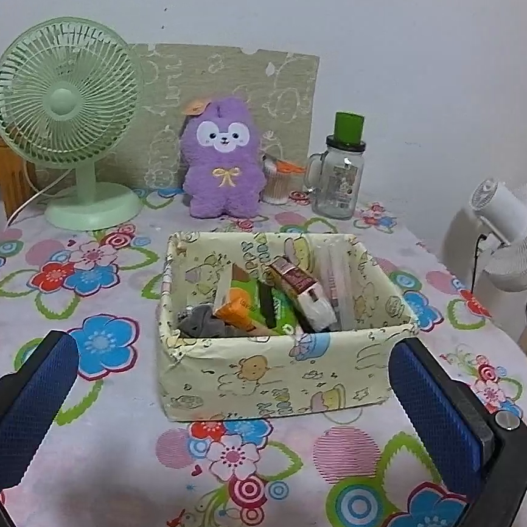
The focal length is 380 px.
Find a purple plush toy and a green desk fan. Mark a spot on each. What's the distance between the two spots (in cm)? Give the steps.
Purple plush toy: at (219, 141), depth: about 61.9 cm
Green desk fan: at (67, 81), depth: about 42.2 cm
Gap across the image: about 19.5 cm
Depth gap = 61.9 - 42.2 = 19.7 cm
Straight-line distance = sqrt(gap across the image^2 + depth gap^2) = sqrt(19.5^2 + 19.7^2) = 27.7 cm
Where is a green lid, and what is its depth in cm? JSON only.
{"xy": [347, 130], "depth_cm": 59.8}
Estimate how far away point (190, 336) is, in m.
0.285
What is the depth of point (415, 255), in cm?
55.7
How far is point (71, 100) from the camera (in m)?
0.429
